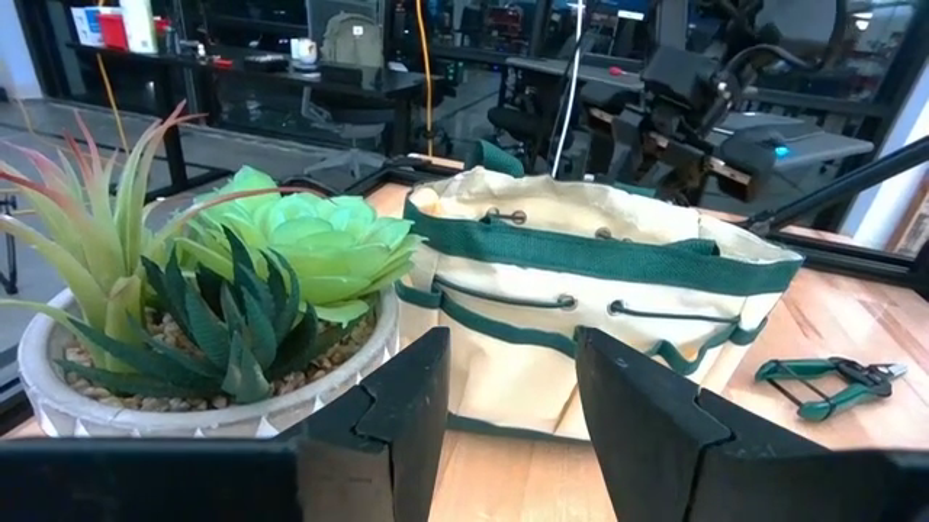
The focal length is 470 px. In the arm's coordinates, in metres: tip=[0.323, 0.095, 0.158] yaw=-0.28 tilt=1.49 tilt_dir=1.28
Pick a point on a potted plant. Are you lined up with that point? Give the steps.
Potted plant: at (156, 360)
Where the gripper would land if it went straight down: below the image
Error right in the image ≈ -0.102 m
Error up in the image ≈ 0.027 m
Image right, in the arm's axes = (cos(yaw), sin(yaw)) = (cos(-0.28), sin(-0.28)) = (0.961, -0.276)
Image up, in the arm's axes = (-sin(yaw), cos(yaw)) = (0.276, 0.961)
Move = error right × image right + error up × image up = -0.102 × (0.961, -0.276) + 0.027 × (0.276, 0.961) = (-0.091, 0.054) m
Target = tip + move = (0.323, 0.095) + (-0.091, 0.054) = (0.232, 0.149) m
Distance to move = √((-0.091)² + 0.054²) = 0.106 m
Lined up (within 0.02 m)? 0.106 ≥ 0.02, so no
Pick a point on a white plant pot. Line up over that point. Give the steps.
White plant pot: at (73, 415)
Where the gripper would land if it went straight down: below the image
Error right in the image ≈ -0.120 m
Error up in the image ≈ 0.012 m
Image right, in the arm's axes = (cos(yaw), sin(yaw)) = (cos(-0.28), sin(-0.28)) = (0.961, -0.276)
Image up, in the arm's axes = (-sin(yaw), cos(yaw)) = (0.276, 0.961)
Move = error right × image right + error up × image up = -0.120 × (0.961, -0.276) + 0.012 × (0.276, 0.961) = (-0.112, 0.045) m
Target = tip + move = (0.323, 0.095) + (-0.112, 0.045) = (0.211, 0.140) m
Distance to move = √((-0.112)² + 0.045²) = 0.121 m
Lined up already (within 0.02 m)? 0.121 ≥ 0.02, so no
